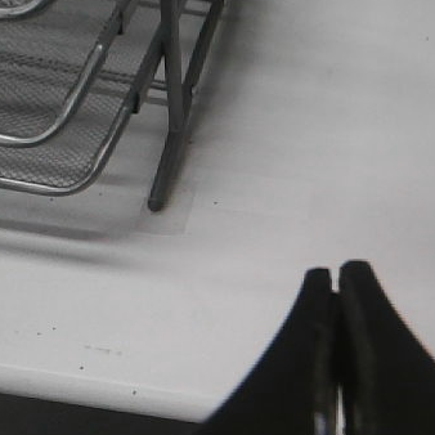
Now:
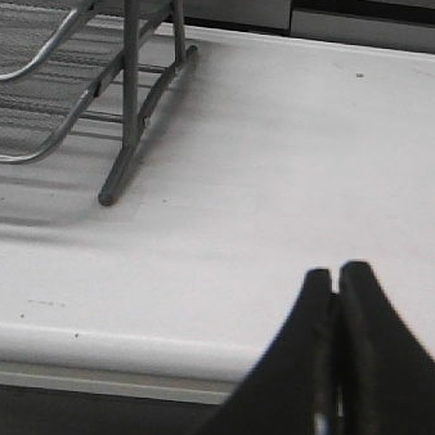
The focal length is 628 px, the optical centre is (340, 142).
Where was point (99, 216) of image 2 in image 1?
[150, 226]
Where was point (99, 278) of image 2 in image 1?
[153, 317]
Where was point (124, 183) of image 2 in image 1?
[173, 178]
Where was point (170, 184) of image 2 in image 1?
[221, 176]
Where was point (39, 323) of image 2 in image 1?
[98, 379]
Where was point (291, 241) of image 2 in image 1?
hidden
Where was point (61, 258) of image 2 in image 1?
[114, 288]
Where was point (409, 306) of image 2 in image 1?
out of view
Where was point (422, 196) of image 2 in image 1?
out of view
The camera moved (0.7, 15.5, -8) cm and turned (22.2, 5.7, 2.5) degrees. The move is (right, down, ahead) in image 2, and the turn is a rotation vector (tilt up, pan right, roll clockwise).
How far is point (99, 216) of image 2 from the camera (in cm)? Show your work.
Match in image 1: (150, 226)
Lens distortion: small
Corrected for the turn = (150, 226) rotated by (-22.2, -5.7, -2.5) degrees = (55, 524)
Disparity in y = 524 - 216 = 308 px
Pixels from centre = 524 - 142 = 382 px
Depth = (focal length × move down - pixels from centre × move ahead) / disparity = (628 × 15.5 - 382 × (-8)) / 308 = (9734 - (-3056)) / 308 = 12790 / 308 = 41.5 cm
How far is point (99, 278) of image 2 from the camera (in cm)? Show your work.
Match in image 1: (153, 317)
Lens distortion: small
Corrected for the turn = (153, 317) rotated by (-22.2, -5.7, -2.5) degrees = (46, 657)
Disparity in y = 657 - 278 = 379 px
Pixels from centre = 657 - 142 = 515 px
Depth = (focal length × move down - pixels from centre × move ahead) / disparity = (628 × 15.5 - 515 × (-8)) / 379 = (9734 - (-4120)) / 379 = 13854 / 379 = 36.6 cm
